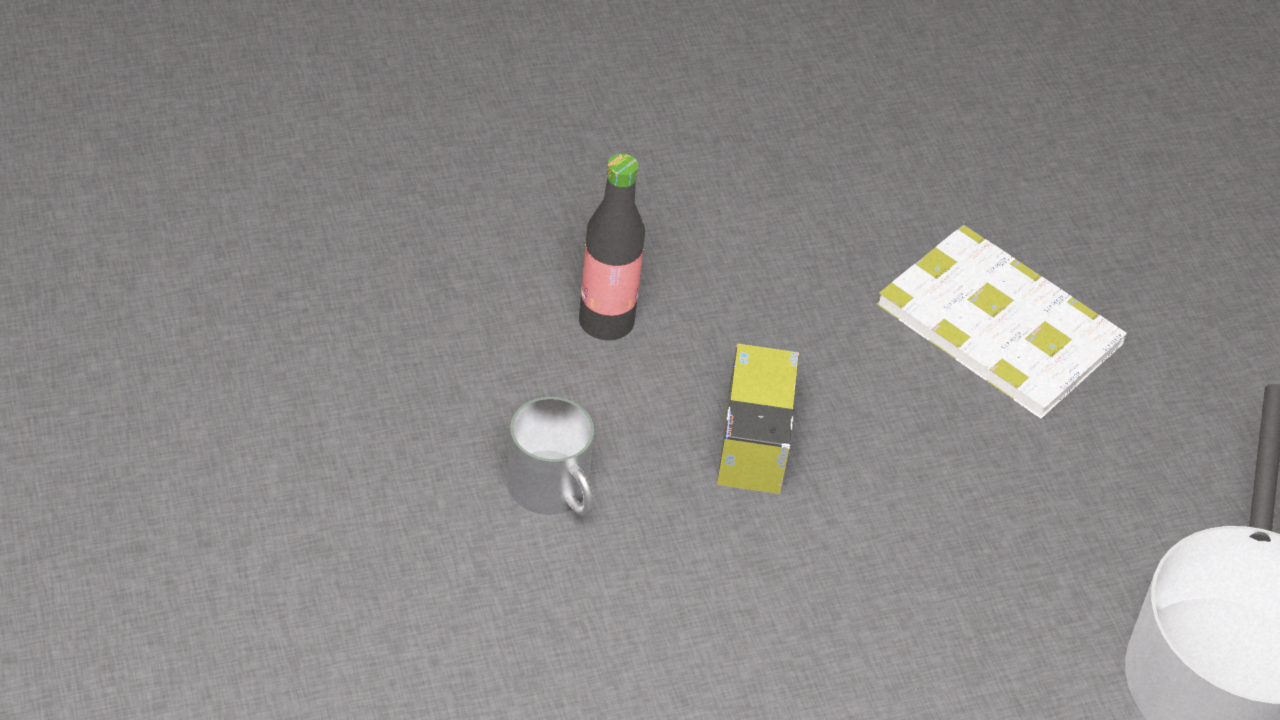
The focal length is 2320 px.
**Question:** Who's closer to the camera, the book @ (1002,320) or the spot at (307,665)?
[A] the book @ (1002,320)
[B] the spot at (307,665)
**Answer:** B

**Question:** Can you measure the mug @ (551,457) to the box @ (758,419)?
[A] 0.11 m
[B] 0.22 m
**Answer:** B

**Question:** Using depth, how far is the book @ (1002,320) from the bottle @ (613,256)?
[A] 0.45 m
[B] 0.27 m
[C] 0.72 m
[D] 0.17 m
**Answer:** A

